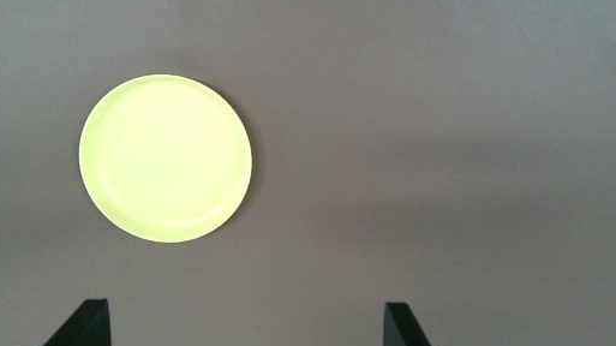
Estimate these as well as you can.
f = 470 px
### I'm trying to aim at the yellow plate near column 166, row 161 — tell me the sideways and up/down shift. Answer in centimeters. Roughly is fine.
11 left, 0 up

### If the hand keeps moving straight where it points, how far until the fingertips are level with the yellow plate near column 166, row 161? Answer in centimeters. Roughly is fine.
35

